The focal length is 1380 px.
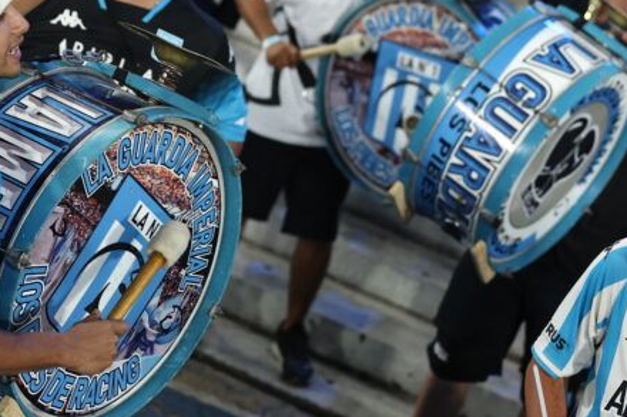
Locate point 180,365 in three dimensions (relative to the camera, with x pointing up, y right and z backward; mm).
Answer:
(-442, -376, -3935)

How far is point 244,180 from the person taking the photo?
5.98 meters

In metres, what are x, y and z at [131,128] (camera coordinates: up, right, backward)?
(0.19, -0.44, -3.32)

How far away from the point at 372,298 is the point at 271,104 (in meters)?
1.24

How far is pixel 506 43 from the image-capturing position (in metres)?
4.84

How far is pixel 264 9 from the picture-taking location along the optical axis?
591 centimetres

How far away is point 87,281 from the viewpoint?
347 cm

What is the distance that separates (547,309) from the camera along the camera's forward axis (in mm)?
5016

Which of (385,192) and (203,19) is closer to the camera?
(203,19)

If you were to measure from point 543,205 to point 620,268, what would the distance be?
59.5 inches

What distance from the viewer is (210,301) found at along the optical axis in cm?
394

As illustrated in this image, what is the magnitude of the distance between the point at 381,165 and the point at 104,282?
8.03ft

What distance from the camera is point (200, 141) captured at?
3.64 metres

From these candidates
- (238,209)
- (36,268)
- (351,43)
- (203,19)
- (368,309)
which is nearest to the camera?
(36,268)

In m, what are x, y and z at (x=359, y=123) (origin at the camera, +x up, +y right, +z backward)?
(0.36, 0.19, -5.78)

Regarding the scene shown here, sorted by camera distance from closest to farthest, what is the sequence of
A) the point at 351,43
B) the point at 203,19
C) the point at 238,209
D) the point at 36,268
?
1. the point at 36,268
2. the point at 238,209
3. the point at 203,19
4. the point at 351,43

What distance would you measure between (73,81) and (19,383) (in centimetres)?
78

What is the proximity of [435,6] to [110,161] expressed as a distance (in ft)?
8.67

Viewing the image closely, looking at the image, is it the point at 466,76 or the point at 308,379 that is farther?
the point at 308,379

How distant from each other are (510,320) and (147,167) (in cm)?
210

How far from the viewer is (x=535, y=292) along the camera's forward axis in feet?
16.6

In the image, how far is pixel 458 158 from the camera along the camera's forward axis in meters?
4.87

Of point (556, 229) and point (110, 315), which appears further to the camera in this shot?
point (556, 229)
